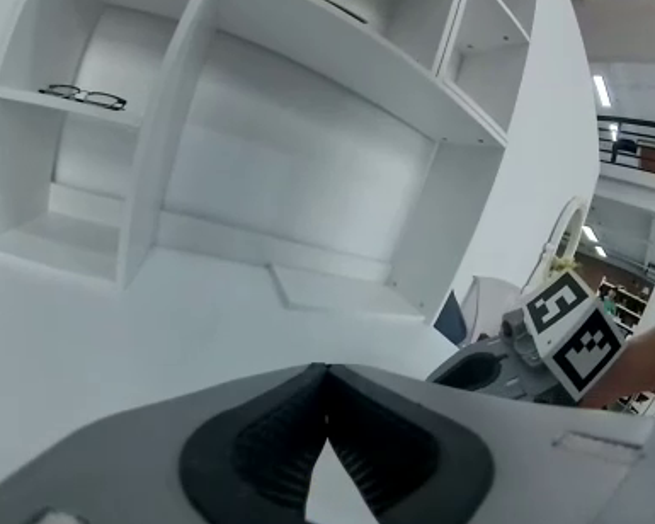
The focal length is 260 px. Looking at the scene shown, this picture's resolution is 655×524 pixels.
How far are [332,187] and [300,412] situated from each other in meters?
0.636

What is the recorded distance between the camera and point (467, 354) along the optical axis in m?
0.255

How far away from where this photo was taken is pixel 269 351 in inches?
14.49

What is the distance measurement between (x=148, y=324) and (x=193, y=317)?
6.9 centimetres

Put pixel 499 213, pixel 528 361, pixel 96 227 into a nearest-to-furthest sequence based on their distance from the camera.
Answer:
pixel 528 361, pixel 96 227, pixel 499 213

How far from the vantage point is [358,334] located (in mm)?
508

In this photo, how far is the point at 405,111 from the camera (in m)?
0.586

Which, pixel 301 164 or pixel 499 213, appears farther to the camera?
pixel 499 213

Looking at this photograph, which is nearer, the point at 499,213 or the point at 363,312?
the point at 363,312

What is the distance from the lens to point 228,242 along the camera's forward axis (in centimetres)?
59.6

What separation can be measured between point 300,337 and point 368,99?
0.600 m

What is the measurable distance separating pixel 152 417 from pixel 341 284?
641 millimetres

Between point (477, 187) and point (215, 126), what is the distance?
0.660 meters

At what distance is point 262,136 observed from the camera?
0.546 meters

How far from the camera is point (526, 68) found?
466 mm

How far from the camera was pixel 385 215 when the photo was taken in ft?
2.512

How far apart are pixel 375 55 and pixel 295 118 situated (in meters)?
0.248

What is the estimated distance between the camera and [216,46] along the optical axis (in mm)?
419

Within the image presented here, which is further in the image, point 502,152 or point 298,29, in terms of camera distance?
point 502,152

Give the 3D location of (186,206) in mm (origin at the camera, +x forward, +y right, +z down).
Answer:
(542, -328, -125)

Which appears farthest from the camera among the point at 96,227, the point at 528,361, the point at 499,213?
the point at 499,213

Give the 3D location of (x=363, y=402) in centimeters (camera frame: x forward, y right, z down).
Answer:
(7.9, 1.2, 4.6)

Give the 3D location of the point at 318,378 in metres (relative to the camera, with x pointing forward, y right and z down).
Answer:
(0.098, -0.003, 0.046)
